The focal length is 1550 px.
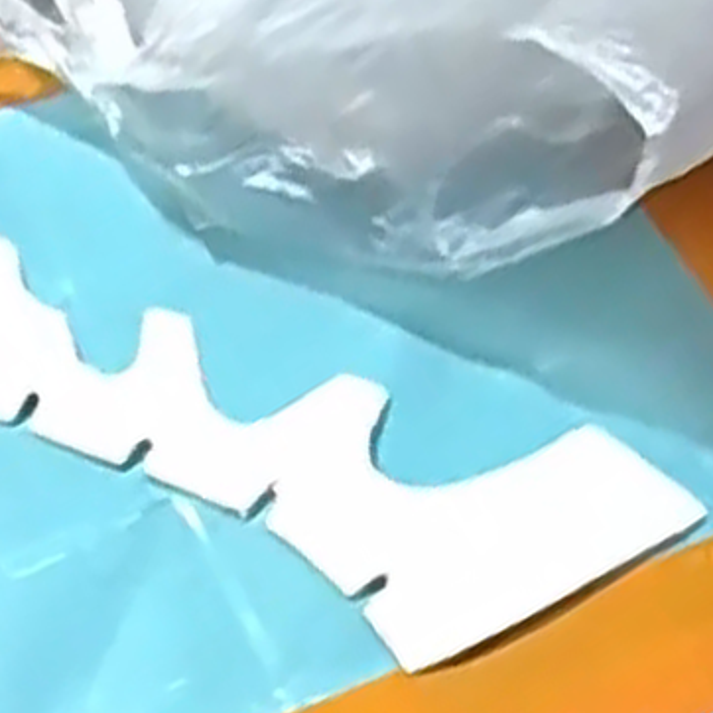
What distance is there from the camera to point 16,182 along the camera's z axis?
0.468 m

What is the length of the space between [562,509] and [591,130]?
98 mm

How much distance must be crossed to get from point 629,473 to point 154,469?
0.127 meters

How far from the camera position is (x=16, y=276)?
17.49 inches

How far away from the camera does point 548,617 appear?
393 millimetres

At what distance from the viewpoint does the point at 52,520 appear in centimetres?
39.7

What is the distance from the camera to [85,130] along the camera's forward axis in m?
0.490

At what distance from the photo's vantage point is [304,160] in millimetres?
430

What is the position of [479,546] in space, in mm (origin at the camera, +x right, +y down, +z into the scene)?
(32, 49, 398)

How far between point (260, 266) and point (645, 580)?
0.140 metres

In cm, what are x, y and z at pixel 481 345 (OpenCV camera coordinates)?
(3.6, -0.3, 44.8)

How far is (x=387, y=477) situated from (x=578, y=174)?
94mm

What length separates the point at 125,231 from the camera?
0.463 metres

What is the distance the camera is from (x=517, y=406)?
434 mm

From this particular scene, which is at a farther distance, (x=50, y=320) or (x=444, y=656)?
(x=50, y=320)

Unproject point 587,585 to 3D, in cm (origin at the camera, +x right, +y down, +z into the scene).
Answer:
(5.9, 5.9, 39.9)

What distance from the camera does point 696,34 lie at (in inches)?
14.95

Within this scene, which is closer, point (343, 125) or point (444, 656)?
point (444, 656)

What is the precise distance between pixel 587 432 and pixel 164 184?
14.0 cm

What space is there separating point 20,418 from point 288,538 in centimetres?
8.0
